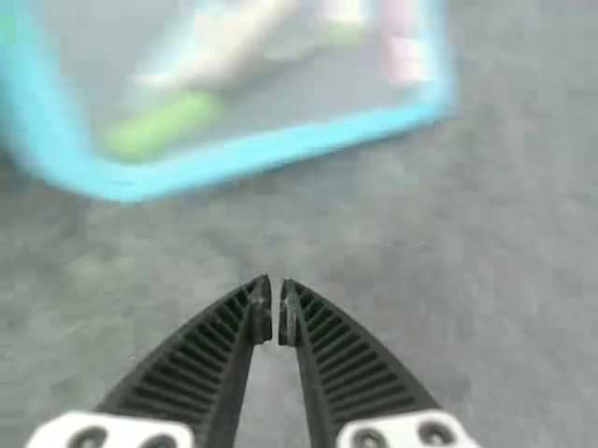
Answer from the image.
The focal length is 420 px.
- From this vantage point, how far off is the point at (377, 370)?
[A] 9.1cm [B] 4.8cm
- A
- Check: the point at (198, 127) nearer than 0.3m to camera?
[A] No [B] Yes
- B
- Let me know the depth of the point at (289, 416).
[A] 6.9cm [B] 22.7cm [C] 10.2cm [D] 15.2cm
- B
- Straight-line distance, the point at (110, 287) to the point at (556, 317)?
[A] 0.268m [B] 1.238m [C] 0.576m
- A
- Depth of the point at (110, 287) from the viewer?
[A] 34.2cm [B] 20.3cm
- B
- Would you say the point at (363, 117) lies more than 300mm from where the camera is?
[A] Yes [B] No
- B
